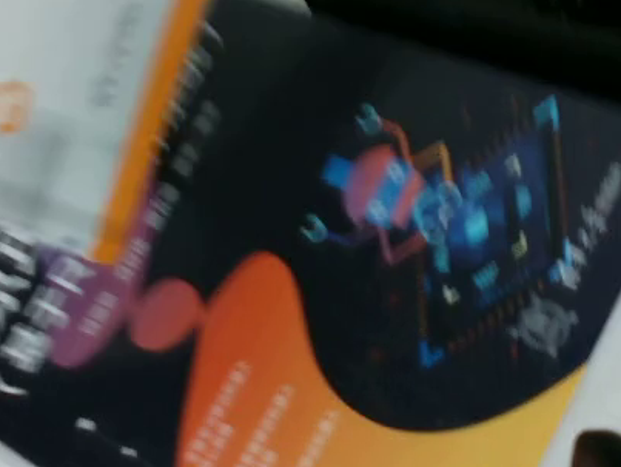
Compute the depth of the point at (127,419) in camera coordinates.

I'd say 286 mm.

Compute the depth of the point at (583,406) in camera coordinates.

I'd say 255 mm.

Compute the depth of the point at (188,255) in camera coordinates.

I'd say 298 mm.

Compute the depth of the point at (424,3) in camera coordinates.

I'd say 302 mm.

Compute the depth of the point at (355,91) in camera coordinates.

I'd say 298 mm.

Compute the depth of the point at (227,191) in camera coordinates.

I'd say 301 mm.

